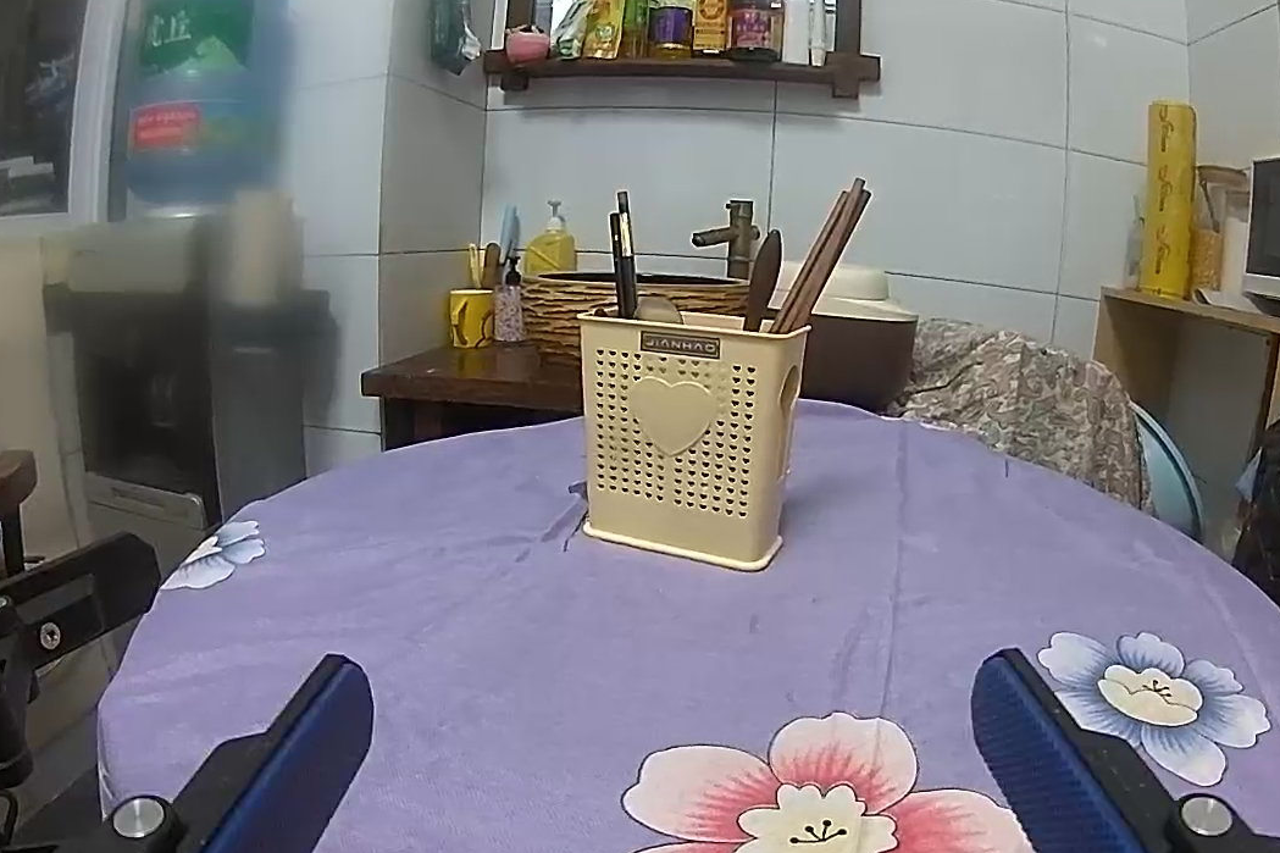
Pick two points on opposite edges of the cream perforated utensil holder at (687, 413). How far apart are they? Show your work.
True span ~ 13.4 cm
Opposite edges: (586, 424), (788, 450)
Span in the image = sqrt((788 - 586)**2 + (450 - 424)**2) = 204 px
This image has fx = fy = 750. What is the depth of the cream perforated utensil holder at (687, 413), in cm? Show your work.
Distance from the camera = focal length * true span / span in the image = 750 * 13.4 / 204 = 49.3 cm
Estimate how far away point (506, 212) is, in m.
1.414
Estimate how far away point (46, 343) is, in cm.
89.1
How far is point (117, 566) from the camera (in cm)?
12.5
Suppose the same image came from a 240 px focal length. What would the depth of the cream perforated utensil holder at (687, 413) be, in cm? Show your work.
Distance from the camera = focal length * true span / span in the image = 240 * 13.4 / 204 = 15.8 cm
